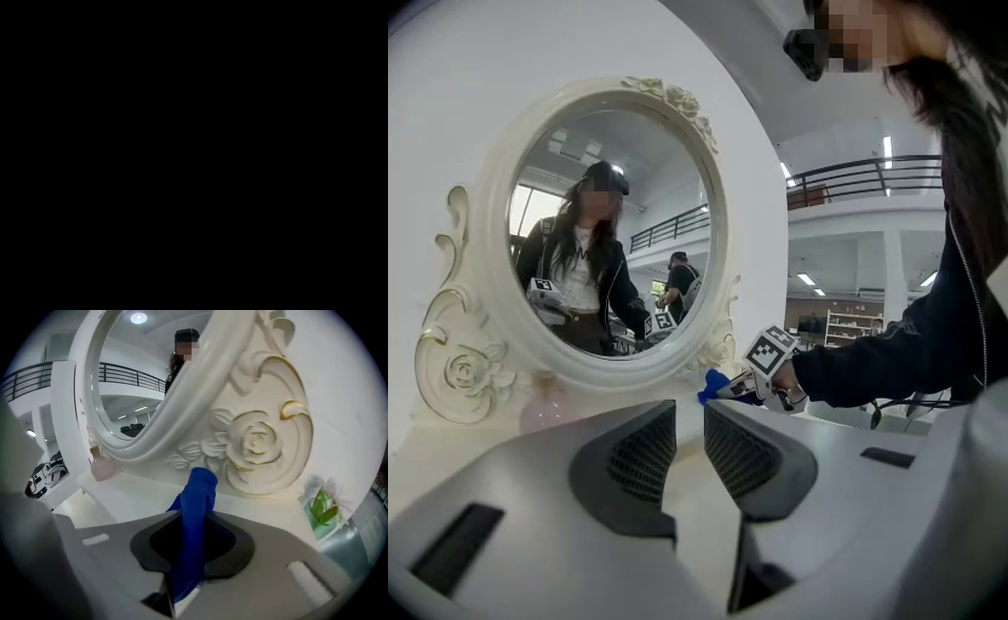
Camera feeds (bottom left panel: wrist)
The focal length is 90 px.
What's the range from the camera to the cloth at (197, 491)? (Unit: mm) 93 mm
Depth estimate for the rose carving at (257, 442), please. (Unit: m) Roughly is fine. 0.09 m
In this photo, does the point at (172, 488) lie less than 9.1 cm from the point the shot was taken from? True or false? false
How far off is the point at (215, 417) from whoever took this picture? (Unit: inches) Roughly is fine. 4 in
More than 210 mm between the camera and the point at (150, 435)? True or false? false
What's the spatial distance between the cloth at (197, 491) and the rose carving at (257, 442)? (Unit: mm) 90 mm
